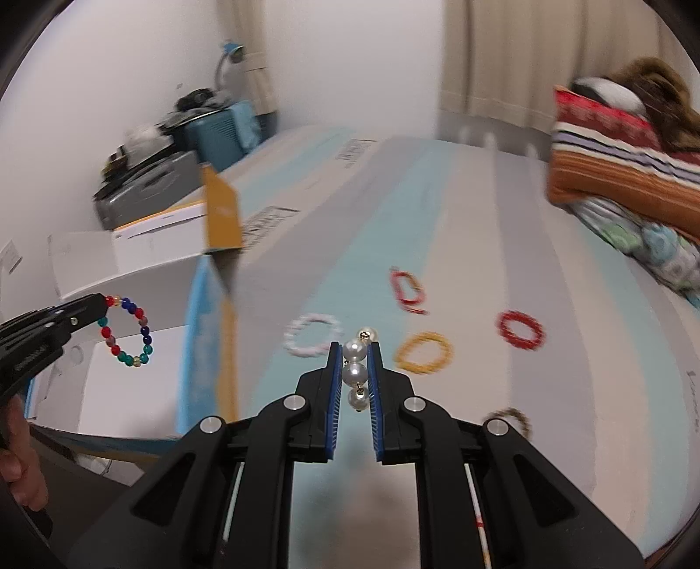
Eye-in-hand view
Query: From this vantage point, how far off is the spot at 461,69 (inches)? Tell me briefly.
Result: 27.6in from the camera.
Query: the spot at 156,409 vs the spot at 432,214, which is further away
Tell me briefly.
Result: the spot at 432,214
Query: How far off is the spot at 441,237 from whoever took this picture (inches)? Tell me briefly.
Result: Depth: 20.8in.
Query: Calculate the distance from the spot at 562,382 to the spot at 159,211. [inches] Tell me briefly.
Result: It comes to 46.8in.
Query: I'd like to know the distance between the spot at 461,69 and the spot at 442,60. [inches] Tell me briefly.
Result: Somewhere around 6.0in.
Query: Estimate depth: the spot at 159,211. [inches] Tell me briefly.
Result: About 30.1in.
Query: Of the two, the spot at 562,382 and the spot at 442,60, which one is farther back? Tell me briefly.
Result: It's the spot at 442,60.
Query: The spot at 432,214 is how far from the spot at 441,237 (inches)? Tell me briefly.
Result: It comes to 4.0in.
